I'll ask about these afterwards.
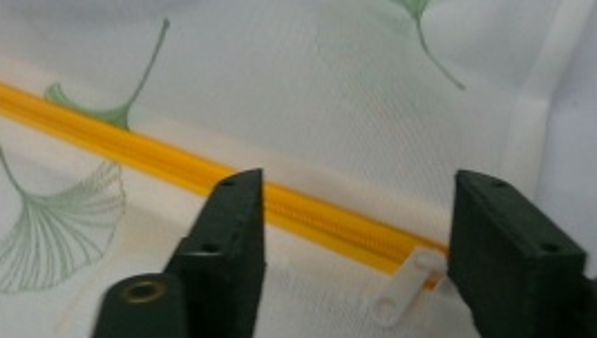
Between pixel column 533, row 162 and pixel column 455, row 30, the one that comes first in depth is pixel column 533, row 162.
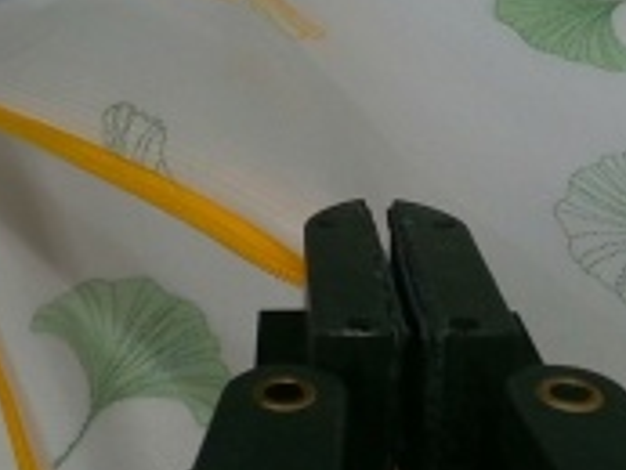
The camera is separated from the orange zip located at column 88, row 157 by 0.21 metres.
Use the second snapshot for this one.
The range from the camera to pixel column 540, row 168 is 0.19 metres.
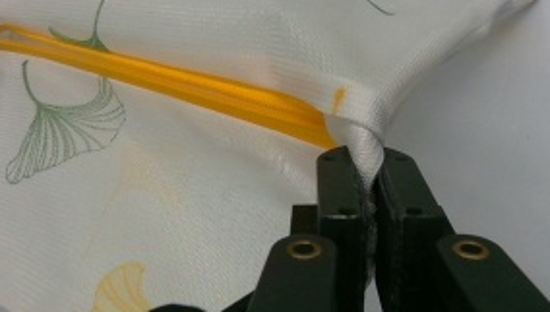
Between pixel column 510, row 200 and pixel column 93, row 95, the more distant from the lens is pixel column 93, row 95.
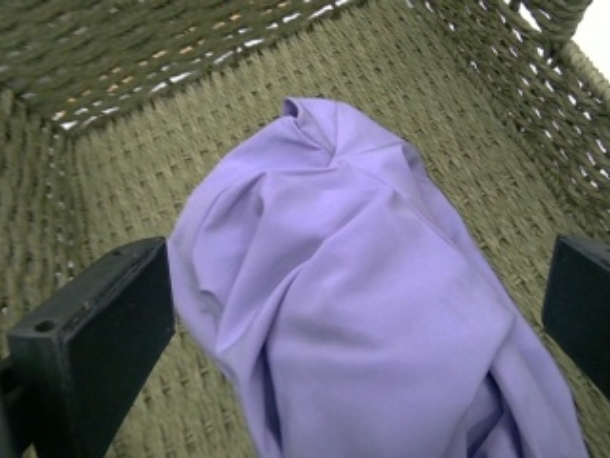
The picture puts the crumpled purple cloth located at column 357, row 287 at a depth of 0.14 metres.
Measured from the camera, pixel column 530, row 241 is 0.20 metres away.
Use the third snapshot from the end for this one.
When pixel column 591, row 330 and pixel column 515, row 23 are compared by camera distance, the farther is pixel column 515, row 23.
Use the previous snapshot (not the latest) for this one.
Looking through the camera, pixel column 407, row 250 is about 0.07 metres away.
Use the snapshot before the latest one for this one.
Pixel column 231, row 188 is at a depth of 0.18 metres.
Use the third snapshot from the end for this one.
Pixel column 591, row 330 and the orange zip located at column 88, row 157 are 0.14 metres apart.
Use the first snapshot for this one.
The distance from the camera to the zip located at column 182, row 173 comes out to 0.16 metres.
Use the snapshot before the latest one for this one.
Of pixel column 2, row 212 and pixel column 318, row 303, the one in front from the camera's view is pixel column 318, row 303.
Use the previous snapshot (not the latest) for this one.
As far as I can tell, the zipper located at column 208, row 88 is 0.18 metres from the camera.
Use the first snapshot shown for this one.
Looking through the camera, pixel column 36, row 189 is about 0.17 metres away.
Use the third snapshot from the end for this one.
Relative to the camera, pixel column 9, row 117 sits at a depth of 0.23 metres.
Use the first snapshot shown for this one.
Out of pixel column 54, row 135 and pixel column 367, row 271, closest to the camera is pixel column 367, row 271.
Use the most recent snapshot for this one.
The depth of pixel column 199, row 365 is 0.21 metres.
